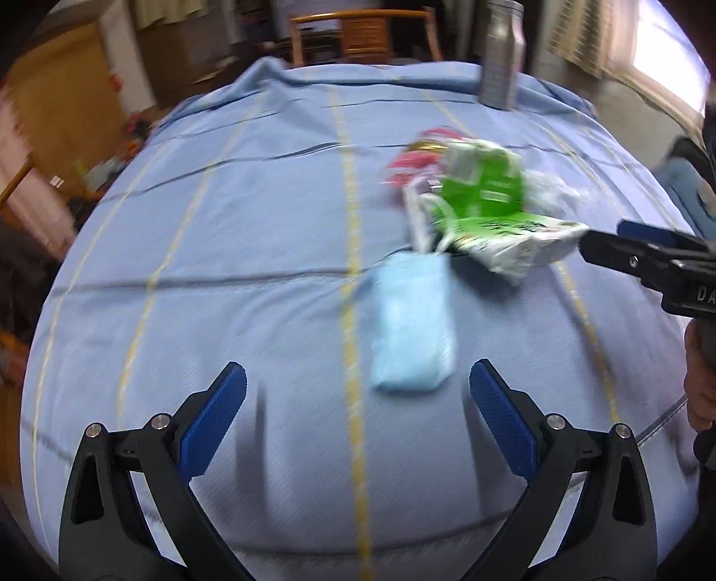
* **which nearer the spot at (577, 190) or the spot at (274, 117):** The spot at (577, 190)
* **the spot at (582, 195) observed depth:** 21 centimeters
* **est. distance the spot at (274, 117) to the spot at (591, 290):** 43 centimeters
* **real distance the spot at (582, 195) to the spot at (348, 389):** 30 centimeters
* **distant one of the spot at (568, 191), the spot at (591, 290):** The spot at (568, 191)
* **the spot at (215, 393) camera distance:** 8 centimeters
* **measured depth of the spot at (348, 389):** 13 centimeters
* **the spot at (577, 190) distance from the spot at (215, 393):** 35 centimeters
